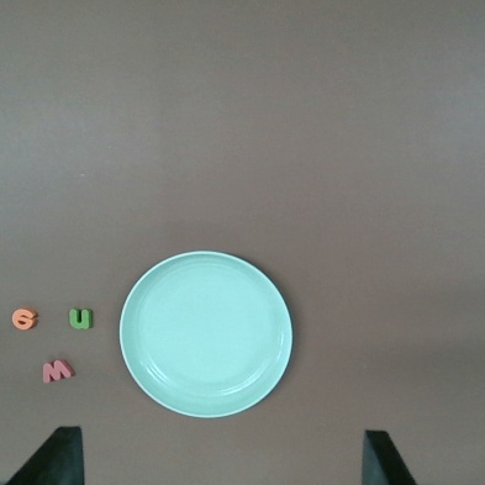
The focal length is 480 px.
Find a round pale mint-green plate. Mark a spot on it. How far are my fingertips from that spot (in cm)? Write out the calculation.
Where the fingertips would meet: pixel (227, 441), depth ≈ 16.4 cm
Round pale mint-green plate: pixel (207, 336), depth ≈ 56.7 cm
Ahead = object depth - fingertip depth = 56.7 - 16.4 = 40.3 cm
Right of the fingertips ≈ -4.9 cm
Down from the fingertips ≈ 2.2 cm
Straight-line distance = √(ahead² + right² + down²) = √(40.3² + (-4.9)² + 2.2²) = 40.7 cm
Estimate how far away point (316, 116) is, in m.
0.528
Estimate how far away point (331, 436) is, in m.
0.586
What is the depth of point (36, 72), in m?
0.534
